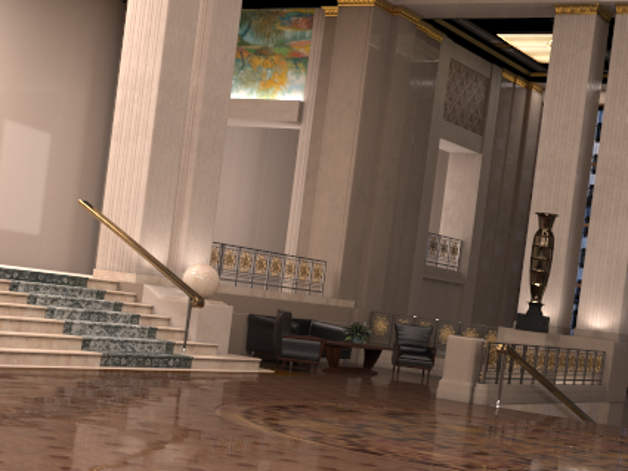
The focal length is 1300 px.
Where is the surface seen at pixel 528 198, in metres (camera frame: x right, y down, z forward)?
(4.80, -0.81, 29.48)

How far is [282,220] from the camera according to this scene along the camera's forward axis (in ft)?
104

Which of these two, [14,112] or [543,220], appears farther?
[14,112]

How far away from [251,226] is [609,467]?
66.5ft

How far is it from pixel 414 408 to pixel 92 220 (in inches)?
497

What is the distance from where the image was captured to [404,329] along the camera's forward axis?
70.1 ft

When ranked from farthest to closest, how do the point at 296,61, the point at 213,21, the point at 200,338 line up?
the point at 296,61
the point at 213,21
the point at 200,338

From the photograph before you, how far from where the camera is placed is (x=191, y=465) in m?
7.59

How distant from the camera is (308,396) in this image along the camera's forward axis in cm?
1402

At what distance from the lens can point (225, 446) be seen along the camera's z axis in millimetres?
8715

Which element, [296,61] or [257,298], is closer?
[257,298]

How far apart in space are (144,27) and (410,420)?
767 centimetres

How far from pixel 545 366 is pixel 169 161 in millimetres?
5975

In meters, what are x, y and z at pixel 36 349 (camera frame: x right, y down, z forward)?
(-3.00, 1.23, 13.92)

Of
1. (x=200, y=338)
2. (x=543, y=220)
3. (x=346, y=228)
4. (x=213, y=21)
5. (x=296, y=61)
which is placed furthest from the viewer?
(x=296, y=61)

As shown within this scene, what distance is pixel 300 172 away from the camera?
24033 mm

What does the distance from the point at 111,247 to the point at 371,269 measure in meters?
6.61

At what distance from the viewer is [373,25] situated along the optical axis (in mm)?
22803

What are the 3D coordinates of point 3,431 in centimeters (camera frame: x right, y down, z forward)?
(-195, 123, 804)

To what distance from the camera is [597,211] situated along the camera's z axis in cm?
2117

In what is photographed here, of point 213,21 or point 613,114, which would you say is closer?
point 213,21

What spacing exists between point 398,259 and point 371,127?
2710mm

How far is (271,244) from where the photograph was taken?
31.2m
